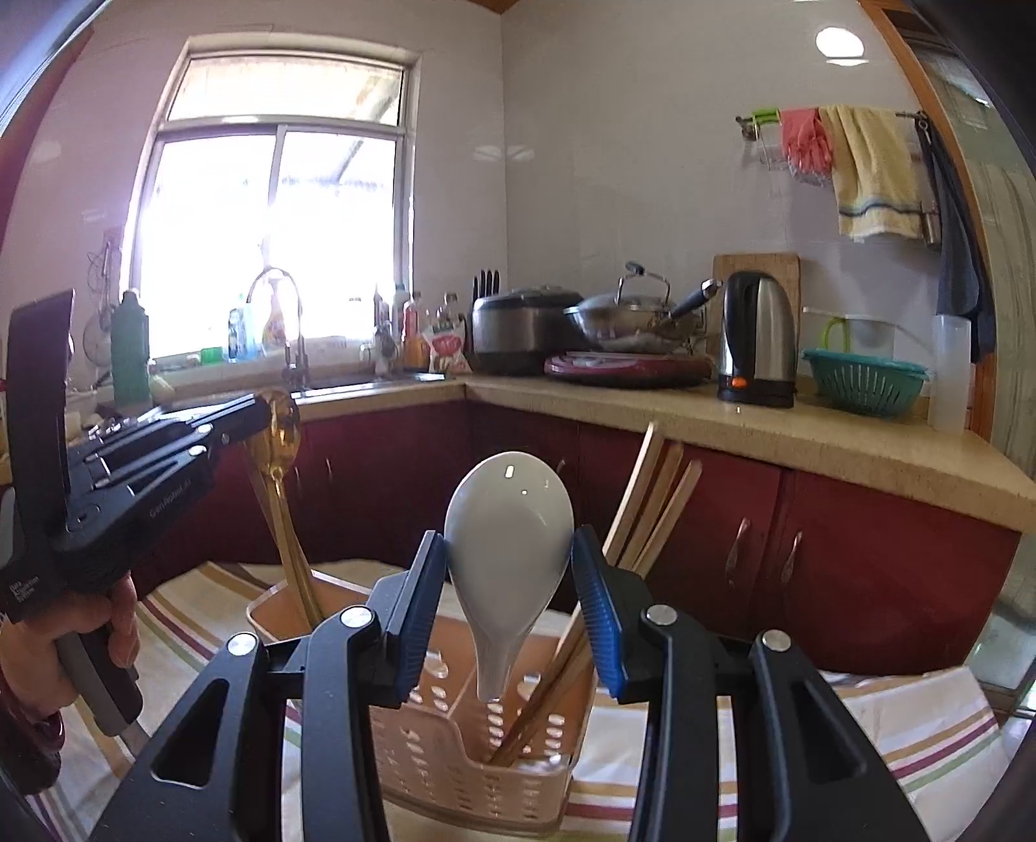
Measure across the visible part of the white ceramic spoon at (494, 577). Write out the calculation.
Physical size ≈ 3.5 cm
Edges: (453, 584), (565, 566)
Size in the image = sqrt((565 - 453)^2 + (584 - 566)^2) = 113 px
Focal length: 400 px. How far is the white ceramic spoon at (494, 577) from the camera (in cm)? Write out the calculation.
Distance = focal length * physical size / size in the image = 400 * 3.5 / 113 = 12.4 cm
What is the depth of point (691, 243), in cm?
96.5
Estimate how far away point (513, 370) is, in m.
1.025
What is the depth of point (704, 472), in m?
0.491
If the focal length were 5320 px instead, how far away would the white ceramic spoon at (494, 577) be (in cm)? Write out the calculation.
Distance = focal length * physical size / size in the image = 5320 * 3.5 / 113 = 164.8 cm
